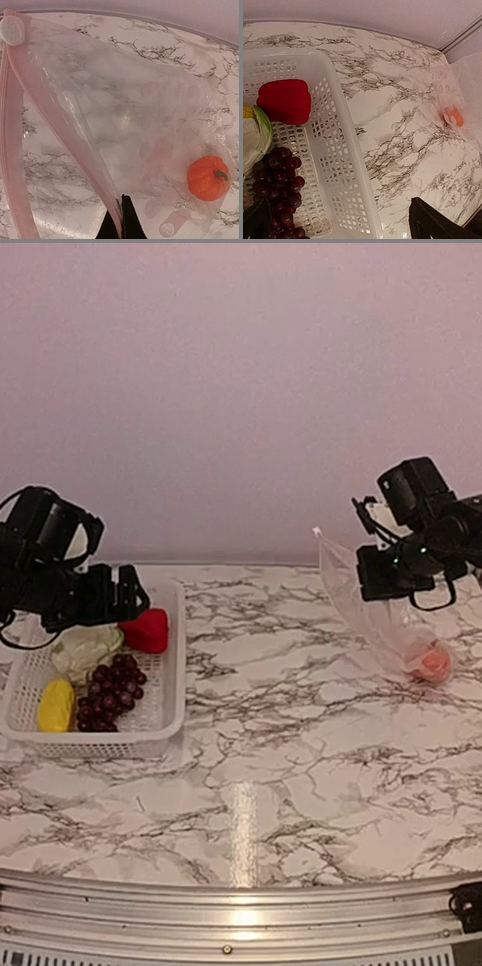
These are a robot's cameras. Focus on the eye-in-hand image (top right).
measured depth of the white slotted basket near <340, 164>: 25cm
